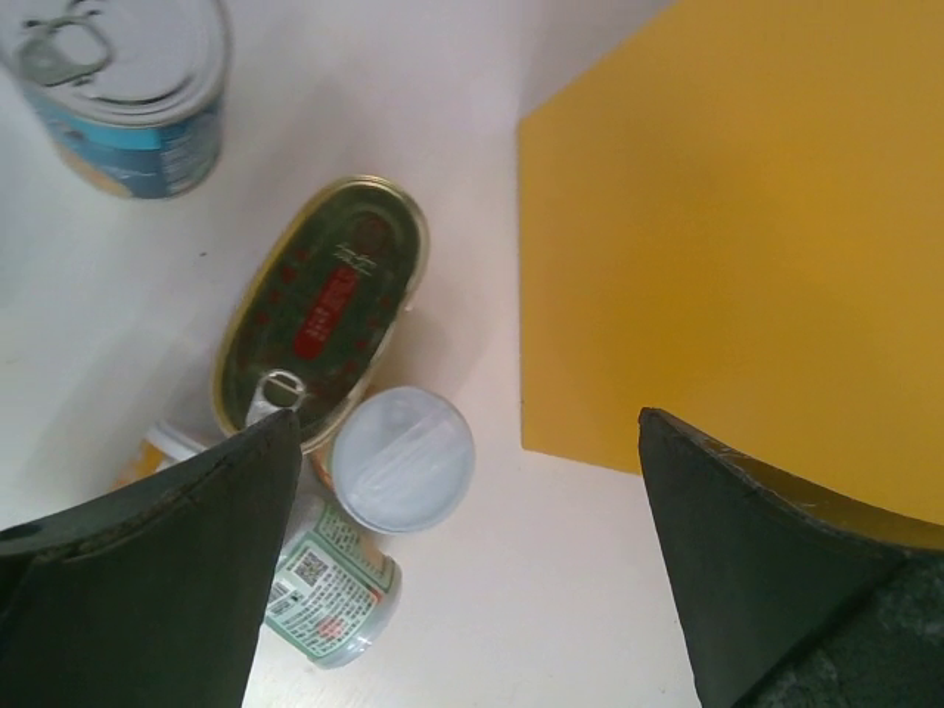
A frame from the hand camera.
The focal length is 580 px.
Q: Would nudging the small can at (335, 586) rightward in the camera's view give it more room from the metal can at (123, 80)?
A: yes
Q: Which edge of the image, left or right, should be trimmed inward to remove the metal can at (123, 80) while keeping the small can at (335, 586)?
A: left
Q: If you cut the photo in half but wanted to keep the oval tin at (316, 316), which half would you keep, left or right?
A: left
